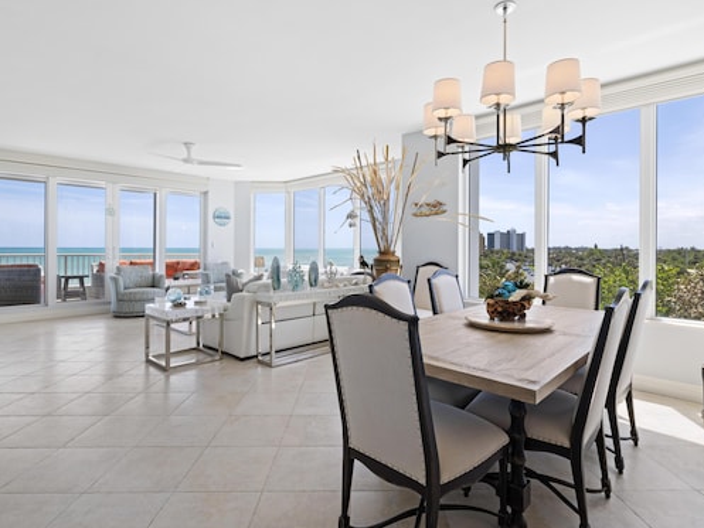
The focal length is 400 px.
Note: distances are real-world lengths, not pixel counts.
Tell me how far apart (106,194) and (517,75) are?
6.73 m

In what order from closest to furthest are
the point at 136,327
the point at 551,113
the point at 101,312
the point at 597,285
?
1. the point at 551,113
2. the point at 597,285
3. the point at 136,327
4. the point at 101,312

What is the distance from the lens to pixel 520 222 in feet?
13.9

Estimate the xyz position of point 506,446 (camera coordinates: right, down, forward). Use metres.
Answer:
(0.62, 0.73, 1.59)

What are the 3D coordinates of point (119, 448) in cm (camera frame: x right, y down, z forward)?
(-133, 105, 235)

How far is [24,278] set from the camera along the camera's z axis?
6306mm

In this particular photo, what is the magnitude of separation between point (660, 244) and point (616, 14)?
6.47ft

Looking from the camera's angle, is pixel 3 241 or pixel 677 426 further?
pixel 3 241

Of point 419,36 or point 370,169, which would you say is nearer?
point 419,36

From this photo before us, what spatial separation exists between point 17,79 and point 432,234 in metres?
4.28

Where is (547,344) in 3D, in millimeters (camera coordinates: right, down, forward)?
(917, 375, 1848)

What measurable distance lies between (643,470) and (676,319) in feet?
5.74

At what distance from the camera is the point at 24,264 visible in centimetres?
636

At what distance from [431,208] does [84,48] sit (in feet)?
11.8

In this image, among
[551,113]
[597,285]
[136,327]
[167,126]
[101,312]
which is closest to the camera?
[551,113]

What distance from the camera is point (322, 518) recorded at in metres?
1.75

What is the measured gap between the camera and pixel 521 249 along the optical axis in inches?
167

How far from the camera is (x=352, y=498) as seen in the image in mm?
1886

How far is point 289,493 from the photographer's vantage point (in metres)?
1.93

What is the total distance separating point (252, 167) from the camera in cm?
712

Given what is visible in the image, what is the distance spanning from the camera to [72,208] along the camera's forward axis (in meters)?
6.72

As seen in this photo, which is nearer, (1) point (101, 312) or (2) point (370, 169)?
(2) point (370, 169)

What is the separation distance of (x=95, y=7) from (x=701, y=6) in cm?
356
